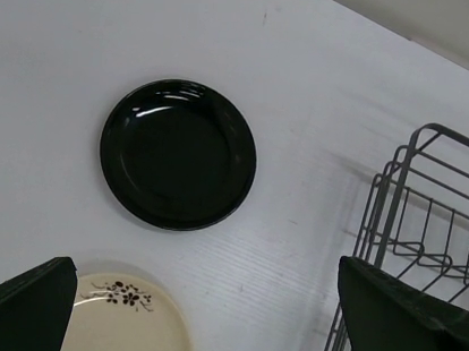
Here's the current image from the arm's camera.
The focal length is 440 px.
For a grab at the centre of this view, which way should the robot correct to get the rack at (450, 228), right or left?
right
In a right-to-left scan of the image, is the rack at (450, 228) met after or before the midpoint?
before
